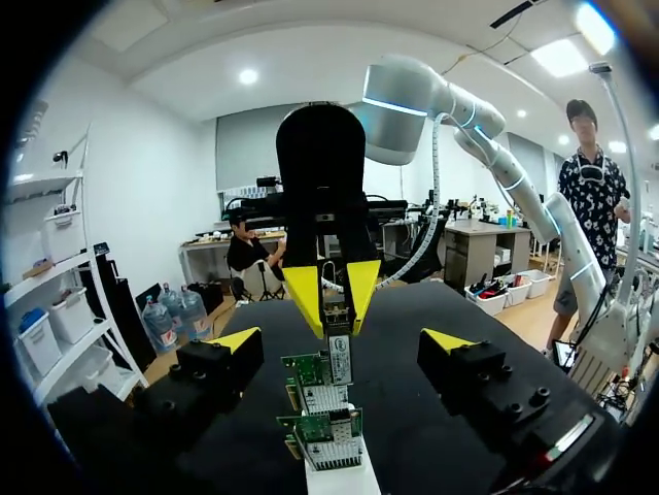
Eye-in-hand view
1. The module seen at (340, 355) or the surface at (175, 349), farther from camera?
surface at (175, 349)
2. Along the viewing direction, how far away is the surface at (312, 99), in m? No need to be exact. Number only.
2.48
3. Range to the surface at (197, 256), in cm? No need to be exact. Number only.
253
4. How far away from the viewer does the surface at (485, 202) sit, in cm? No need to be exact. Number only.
248
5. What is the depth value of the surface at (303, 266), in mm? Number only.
152
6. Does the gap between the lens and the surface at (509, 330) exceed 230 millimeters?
Yes
